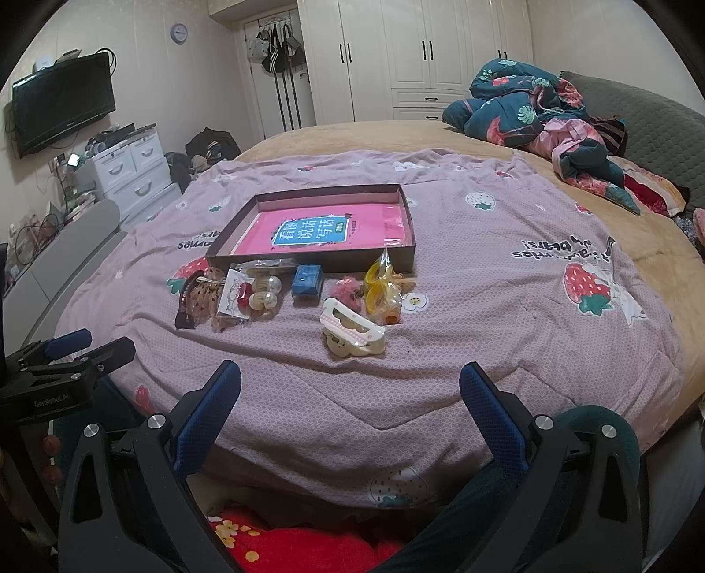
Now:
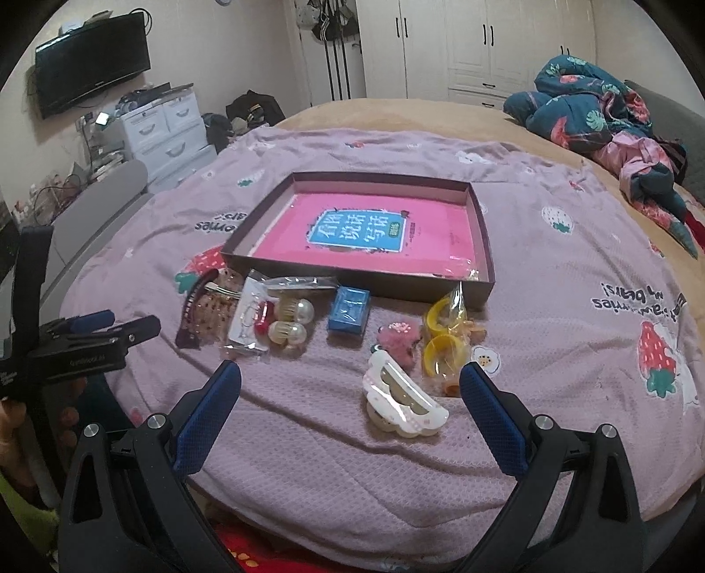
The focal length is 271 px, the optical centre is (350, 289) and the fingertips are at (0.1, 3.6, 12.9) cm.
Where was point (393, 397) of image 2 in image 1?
[343, 325]
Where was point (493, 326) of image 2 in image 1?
[421, 279]
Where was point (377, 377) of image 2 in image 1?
[330, 314]
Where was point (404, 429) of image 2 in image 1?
[354, 344]
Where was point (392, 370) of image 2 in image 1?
[340, 308]
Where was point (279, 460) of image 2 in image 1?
[264, 392]
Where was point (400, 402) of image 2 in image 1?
[349, 328]
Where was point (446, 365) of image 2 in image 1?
[381, 302]
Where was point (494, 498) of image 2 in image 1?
[441, 393]
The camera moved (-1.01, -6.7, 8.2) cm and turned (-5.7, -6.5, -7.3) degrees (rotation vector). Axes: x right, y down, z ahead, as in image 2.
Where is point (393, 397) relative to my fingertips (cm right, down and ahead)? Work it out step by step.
In image 1: (343, 325)
Lens distortion: too large to triangulate
Depth ≈ 18.2 cm
Right of the camera ≈ 3.1 cm
Down from the camera ≈ 7.7 cm
Offset = (right, down, depth) − fingertips = (3.1, 7.7, 18.2) − (0.1, 3.6, 12.9) = (3.0, 4.1, 5.3) cm
Between the fingers? no
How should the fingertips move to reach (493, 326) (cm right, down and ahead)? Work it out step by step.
In image 1: (421, 279)
Lens distortion: too large to triangulate
Depth ≈ 23.6 cm
Right of the camera ≈ 13.9 cm
Down from the camera ≈ 3.6 cm
Offset = (right, down, depth) − fingertips = (13.9, 3.6, 23.6) − (0.1, 3.6, 12.9) = (13.8, 0.0, 10.7) cm
Between the fingers? no
